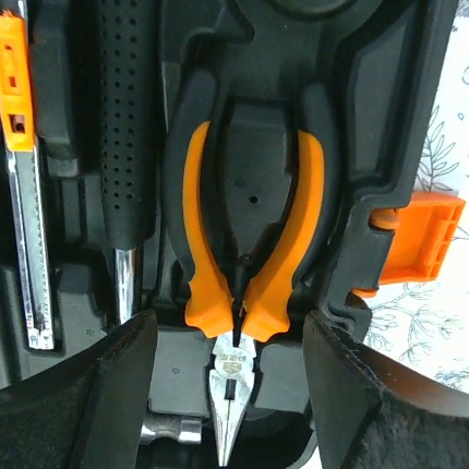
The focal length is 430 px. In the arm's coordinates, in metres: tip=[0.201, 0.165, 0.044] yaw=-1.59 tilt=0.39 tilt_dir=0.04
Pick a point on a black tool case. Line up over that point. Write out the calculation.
Black tool case: at (375, 51)
Where the gripper would land: (229, 300)
Error right in the picture ≈ 0.043 m
Error up in the picture ≈ 0.083 m
Picture right, in the arm's axes = (cos(yaw), sin(yaw)) = (cos(-1.59), sin(-1.59)) = (-0.019, -1.000)
Picture up, in the arm's axes = (-sin(yaw), cos(yaw)) = (1.000, -0.019)
Move = error right · picture right + error up · picture up = 0.043 · (-0.019, -1.000) + 0.083 · (1.000, -0.019) = (0.082, -0.045) m
Goal = tip + move = (0.201, 0.165) + (0.082, -0.045) = (0.283, 0.120) m
Length of the move = √(0.082² + (-0.045)²) = 0.094 m
Lined up before the move (within 0.02 m)? 0.094 ≥ 0.02, so no
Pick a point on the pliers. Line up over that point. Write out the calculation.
Pliers: at (305, 231)
Where the gripper would land: (229, 300)
Error right in the picture ≈ 0.028 m
Error up in the picture ≈ 0.026 m
Picture right, in the arm's axes = (cos(yaw), sin(yaw)) = (cos(-1.59), sin(-1.59)) = (-0.019, -1.000)
Picture up, in the arm's axes = (-sin(yaw), cos(yaw)) = (1.000, -0.019)
Move = error right · picture right + error up · picture up = 0.028 · (-0.019, -1.000) + 0.026 · (1.000, -0.019) = (0.025, -0.028) m
Goal = tip + move = (0.201, 0.165) + (0.025, -0.028) = (0.226, 0.137) m
Length of the move = √(0.025² + (-0.028)²) = 0.038 m
Lined up before the move (within 0.02 m)? 0.038 ≥ 0.02, so no
